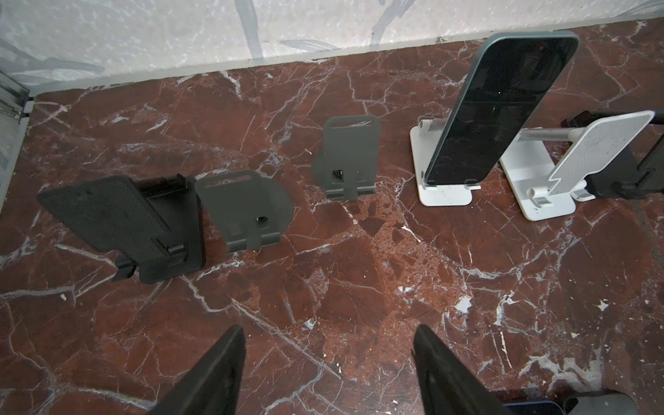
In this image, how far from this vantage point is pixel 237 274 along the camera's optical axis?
27.0cm

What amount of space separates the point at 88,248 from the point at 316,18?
42.6 centimetres

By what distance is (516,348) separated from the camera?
24.8cm

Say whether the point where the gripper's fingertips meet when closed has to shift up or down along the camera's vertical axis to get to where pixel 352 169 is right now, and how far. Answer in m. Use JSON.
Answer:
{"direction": "up", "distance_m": 0.088}

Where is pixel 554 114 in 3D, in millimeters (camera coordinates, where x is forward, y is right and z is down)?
(341, 330, -127)

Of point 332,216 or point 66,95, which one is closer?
point 332,216

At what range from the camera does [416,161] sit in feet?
1.012

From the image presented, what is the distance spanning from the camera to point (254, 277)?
27.0 cm

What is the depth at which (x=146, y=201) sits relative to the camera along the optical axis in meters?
0.200

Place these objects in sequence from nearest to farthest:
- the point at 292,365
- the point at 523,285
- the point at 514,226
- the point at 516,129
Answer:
the point at 516,129
the point at 292,365
the point at 523,285
the point at 514,226

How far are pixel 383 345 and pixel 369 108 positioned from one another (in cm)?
29.1

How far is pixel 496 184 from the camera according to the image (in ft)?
1.005

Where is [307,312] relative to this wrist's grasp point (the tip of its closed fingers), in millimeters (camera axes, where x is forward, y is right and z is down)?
(163, -25, 60)

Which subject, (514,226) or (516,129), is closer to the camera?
(516,129)

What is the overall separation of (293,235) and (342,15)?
0.328 m

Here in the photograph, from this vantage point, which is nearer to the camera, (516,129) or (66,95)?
(516,129)

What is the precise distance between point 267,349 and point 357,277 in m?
0.120

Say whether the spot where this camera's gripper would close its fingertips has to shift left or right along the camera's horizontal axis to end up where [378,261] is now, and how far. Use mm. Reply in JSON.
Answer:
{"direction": "right", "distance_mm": 56}

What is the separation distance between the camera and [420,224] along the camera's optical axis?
29.0 centimetres

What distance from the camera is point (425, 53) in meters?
0.378

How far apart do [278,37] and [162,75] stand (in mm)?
192

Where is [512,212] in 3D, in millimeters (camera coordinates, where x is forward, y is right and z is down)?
(295, 231, 7)

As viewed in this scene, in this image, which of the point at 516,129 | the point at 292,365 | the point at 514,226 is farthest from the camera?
the point at 514,226

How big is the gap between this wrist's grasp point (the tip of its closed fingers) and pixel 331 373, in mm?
183

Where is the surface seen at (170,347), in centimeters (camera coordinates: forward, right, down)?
(24.7, -17.1, 14.1)

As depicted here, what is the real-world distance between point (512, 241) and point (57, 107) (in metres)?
0.654

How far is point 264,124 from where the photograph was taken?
13.16 inches
